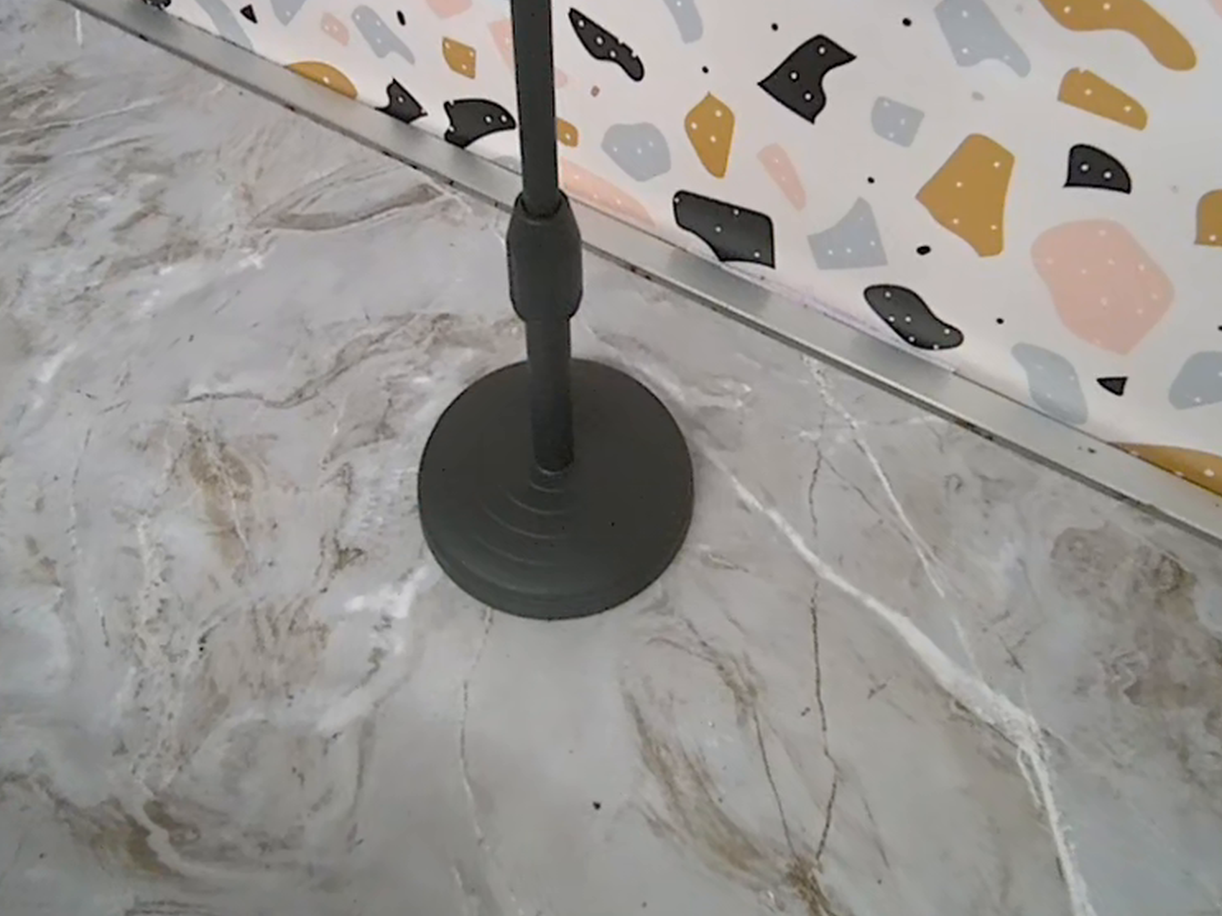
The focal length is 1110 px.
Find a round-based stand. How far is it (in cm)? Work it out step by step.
Pixel: (551, 546)
Opposite edges: (417, 497), (693, 483)
Span in the image = sqrt((693 - 417)**2 + (497 - 483)**2) = 276 px
Actual span ~ 11.3 cm
Distance from the camera = focal length * actual span / span in the image = 1110 * 11.3 / 276 = 45.4 cm
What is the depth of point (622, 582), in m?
0.432
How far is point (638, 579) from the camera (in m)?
0.436
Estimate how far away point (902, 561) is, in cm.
45.2
